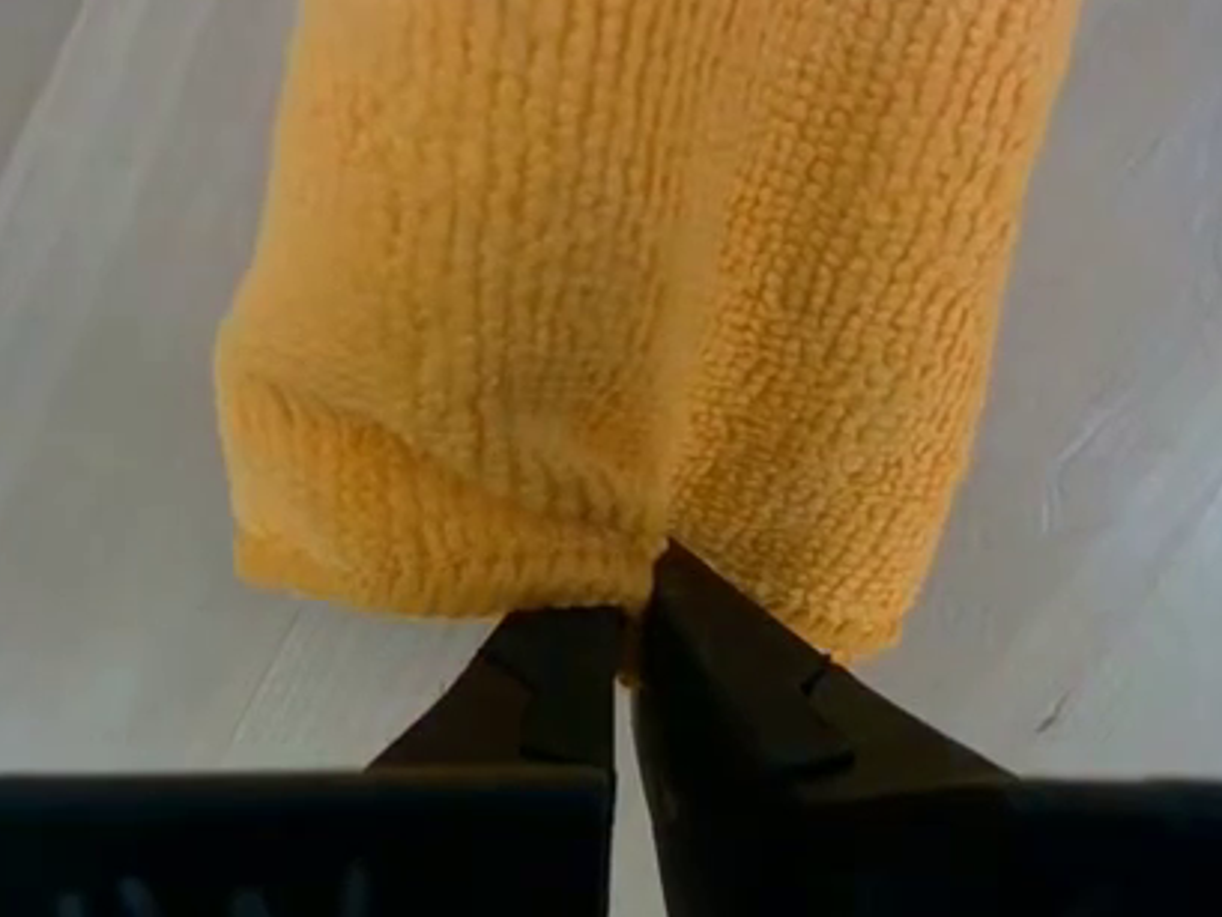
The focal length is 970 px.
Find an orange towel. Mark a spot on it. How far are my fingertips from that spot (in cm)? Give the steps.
Where the fingertips would meet: at (617, 600), depth ≈ 11.0 cm
Orange towel: at (611, 330), depth ≈ 9.1 cm
Ahead = object depth − fingertip depth = 9.1 − 11.0 = -1.9 cm
Right of the fingertips ≈ -0.2 cm
Down from the fingertips ≈ -2.9 cm
Straight-line distance = √(ahead² + right² + down²) = √((-1.9)² + (-0.2)² + (-2.9)²) = 3.5 cm
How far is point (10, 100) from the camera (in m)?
0.087
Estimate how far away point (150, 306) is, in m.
0.093
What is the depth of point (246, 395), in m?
0.092
